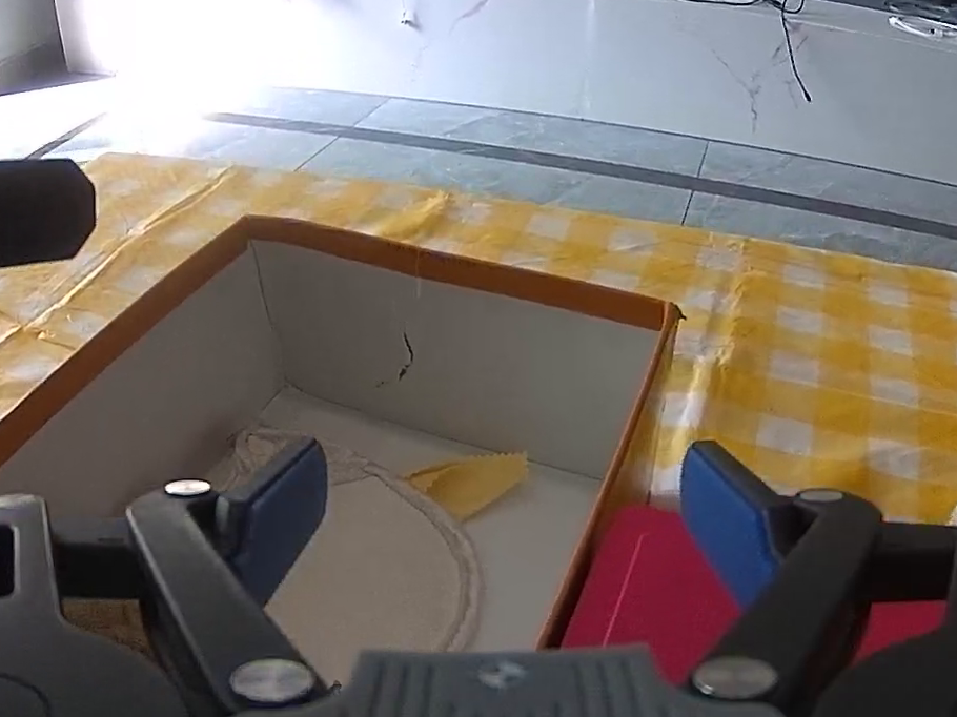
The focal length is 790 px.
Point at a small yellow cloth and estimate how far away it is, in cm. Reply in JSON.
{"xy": [472, 484], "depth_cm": 36.1}
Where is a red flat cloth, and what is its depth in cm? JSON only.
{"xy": [646, 578], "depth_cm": 19.6}
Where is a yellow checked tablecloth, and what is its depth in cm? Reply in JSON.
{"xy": [940, 357], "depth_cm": 43.9}
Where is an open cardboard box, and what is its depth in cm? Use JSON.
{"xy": [456, 284], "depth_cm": 33.7}
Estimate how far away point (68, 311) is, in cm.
48.9
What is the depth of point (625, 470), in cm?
24.0
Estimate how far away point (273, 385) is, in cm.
41.2
